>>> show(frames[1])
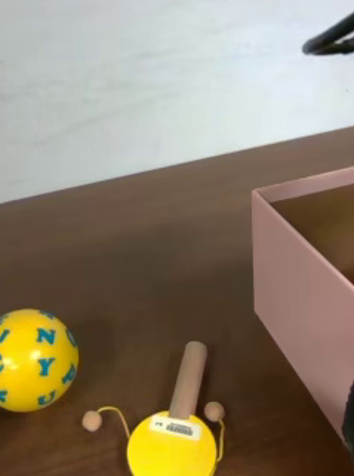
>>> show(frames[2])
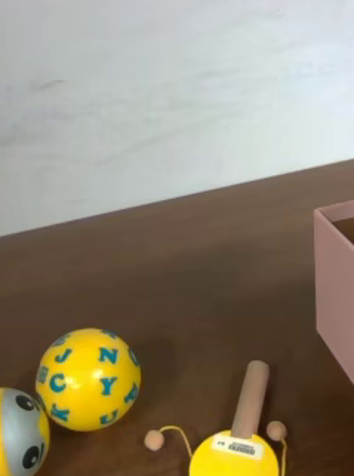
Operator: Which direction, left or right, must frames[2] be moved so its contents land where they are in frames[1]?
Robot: Left
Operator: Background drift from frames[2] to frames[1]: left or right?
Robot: Left
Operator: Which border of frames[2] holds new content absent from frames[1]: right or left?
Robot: Left
